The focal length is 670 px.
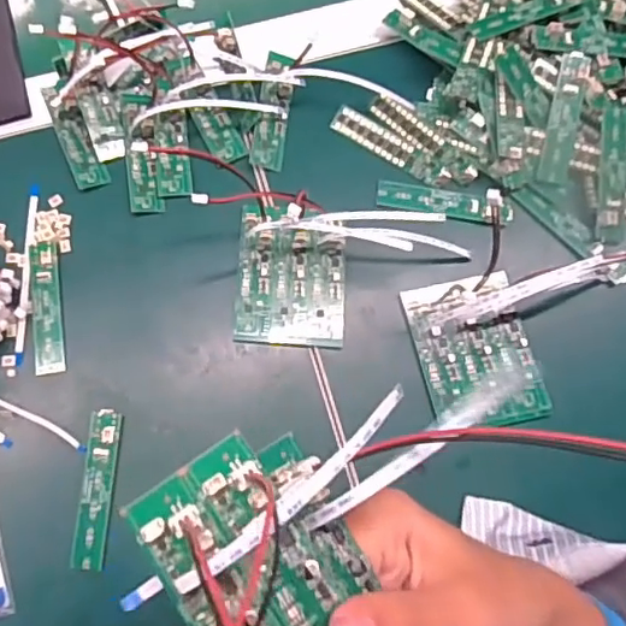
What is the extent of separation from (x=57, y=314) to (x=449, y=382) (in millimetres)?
240

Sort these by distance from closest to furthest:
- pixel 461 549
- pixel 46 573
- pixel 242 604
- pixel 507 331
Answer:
pixel 242 604 < pixel 461 549 < pixel 46 573 < pixel 507 331

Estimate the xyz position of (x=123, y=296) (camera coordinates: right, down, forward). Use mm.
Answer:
(-121, -11, 413)

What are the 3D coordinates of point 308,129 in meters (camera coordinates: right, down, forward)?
(-0.004, -0.124, 0.443)

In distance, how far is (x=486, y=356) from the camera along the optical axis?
0.415 m

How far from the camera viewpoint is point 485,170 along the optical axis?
1.451ft

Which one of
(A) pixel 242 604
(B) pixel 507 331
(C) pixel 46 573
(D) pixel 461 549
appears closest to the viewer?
(A) pixel 242 604

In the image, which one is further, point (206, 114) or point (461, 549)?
point (206, 114)

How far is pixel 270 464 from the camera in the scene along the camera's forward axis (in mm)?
232

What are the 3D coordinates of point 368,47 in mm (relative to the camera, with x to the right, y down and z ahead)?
(38, -189, 466)

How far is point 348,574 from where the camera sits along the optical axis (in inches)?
8.92

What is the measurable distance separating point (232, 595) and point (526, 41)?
1.255 feet

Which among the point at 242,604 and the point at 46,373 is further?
the point at 46,373

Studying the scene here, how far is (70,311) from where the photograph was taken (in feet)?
1.335

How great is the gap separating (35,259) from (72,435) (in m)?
0.112

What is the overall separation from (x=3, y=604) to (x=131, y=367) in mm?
144

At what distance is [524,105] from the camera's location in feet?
1.406

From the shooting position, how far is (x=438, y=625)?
0.222 meters

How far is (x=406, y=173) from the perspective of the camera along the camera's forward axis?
44.0 centimetres

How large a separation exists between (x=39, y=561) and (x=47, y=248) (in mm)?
184

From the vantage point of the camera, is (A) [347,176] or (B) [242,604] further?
(A) [347,176]

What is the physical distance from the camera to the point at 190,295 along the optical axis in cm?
41.5

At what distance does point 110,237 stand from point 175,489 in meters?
0.247
